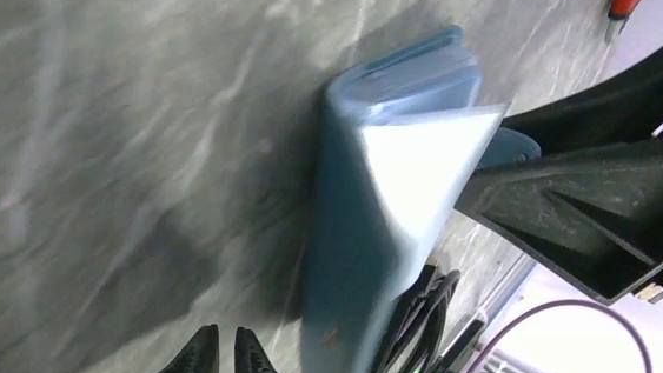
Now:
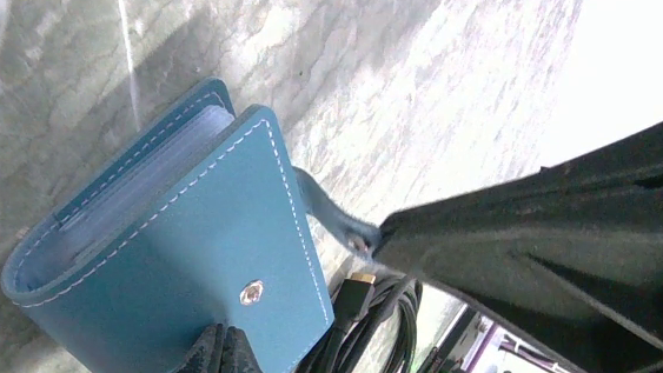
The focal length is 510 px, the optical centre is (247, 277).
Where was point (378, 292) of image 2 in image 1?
[436, 278]
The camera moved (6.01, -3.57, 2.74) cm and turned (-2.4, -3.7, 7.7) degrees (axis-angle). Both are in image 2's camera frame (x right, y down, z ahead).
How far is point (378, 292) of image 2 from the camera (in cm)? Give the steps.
Same point in image 1: (436, 278)
Lens distortion: small
Without the rotation = (436, 278) rotated by (2.4, 3.7, -7.7) degrees = (472, 228)
Disparity in x = 472 - 378 = 94 px
Pixels from centre = 472 - 247 = 225 px
Depth = (focal length * move right - pixels from centre * move ahead) / disparity = (510 * 6.01 - 225 * 2.74) / 94 = (3065.1 - 616.5) / 94 = 2448.6 / 94 = 26.0 cm
